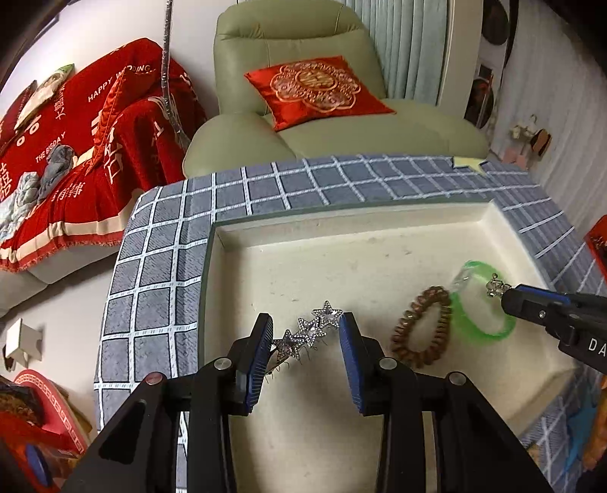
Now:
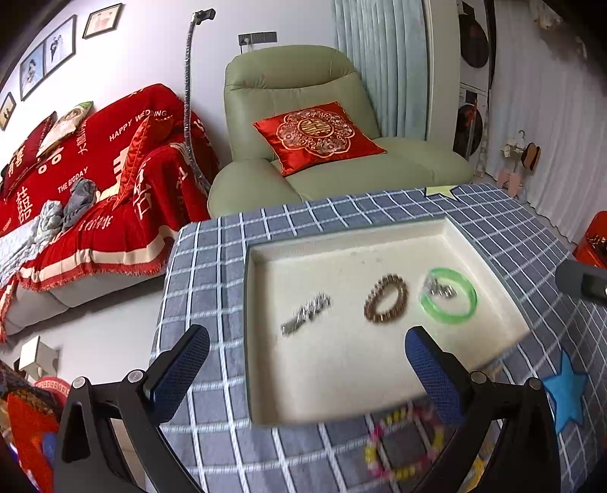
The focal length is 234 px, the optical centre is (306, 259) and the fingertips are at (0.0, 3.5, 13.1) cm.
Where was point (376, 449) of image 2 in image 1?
out of view
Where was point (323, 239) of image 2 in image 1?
[329, 216]
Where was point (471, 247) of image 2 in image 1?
[518, 241]
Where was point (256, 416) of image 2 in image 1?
out of view
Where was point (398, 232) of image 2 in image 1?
[431, 213]
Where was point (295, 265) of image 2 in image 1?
[285, 254]
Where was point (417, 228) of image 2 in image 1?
[454, 211]
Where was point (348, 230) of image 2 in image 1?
[364, 206]
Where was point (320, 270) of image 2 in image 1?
[323, 263]
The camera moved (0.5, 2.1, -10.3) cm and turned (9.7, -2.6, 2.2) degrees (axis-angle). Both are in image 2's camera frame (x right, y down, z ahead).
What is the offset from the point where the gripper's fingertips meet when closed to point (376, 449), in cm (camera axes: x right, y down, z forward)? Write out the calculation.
Match in image 1: out of view, so can't triangulate
Depth: about 13.6 cm
Right of the camera: about 5.7 cm
Down from the camera: about 15.3 cm
From the fingertips = (right, down, depth) - fingertips = (5.7, 15.3, 13.6) - (0.0, 3.5, 13.1) = (5.7, 11.8, 0.5) cm
If I closed now, would that point be between the fingertips? no
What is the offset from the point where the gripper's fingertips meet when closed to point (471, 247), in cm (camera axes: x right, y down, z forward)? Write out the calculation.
Match in image 1: (518, 241)
Lens distortion: too large to triangulate
Depth: about 25.5 cm
Right of the camera: about 22.0 cm
Down from the camera: about -1.6 cm
From the fingertips = (right, down, depth) - fingertips = (22.0, -1.6, 25.5) - (0.0, 3.5, 13.1) = (22.0, -5.1, 12.4) cm
If I closed now, would that point be between the fingertips? no
